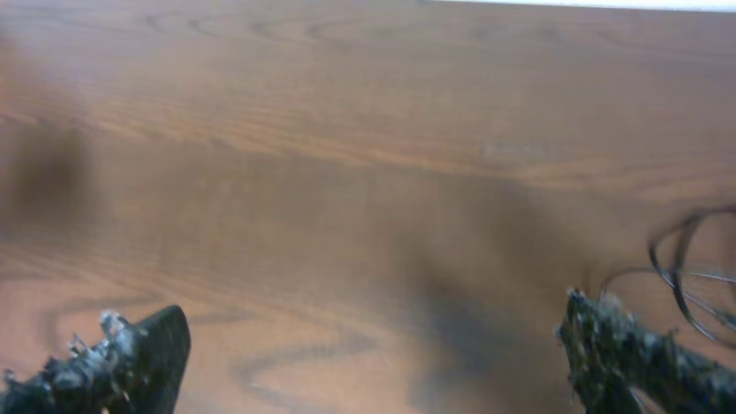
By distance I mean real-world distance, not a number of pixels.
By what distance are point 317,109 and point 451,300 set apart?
27.1 centimetres

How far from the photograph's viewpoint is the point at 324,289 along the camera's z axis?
326mm

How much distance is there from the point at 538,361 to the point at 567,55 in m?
0.40

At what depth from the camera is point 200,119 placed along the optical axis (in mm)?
455

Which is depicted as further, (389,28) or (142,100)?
(389,28)

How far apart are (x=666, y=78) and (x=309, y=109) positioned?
1.425ft

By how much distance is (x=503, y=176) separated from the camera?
38.1 cm

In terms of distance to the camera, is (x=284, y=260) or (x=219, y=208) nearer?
(x=284, y=260)

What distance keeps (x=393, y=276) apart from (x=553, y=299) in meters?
0.13

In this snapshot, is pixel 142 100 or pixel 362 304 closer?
pixel 362 304

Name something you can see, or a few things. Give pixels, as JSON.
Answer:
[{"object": "black cord", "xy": [676, 277]}]

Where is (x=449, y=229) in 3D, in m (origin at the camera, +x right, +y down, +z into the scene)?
(0.079, 0.023, 0.351)

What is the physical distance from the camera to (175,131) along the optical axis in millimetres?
445

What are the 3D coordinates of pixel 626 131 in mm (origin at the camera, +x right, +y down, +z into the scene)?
(287, -81, 406)

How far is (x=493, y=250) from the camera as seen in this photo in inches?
13.25

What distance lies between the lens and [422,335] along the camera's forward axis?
0.30 m

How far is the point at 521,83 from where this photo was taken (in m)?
0.46

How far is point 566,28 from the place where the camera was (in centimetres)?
51.5
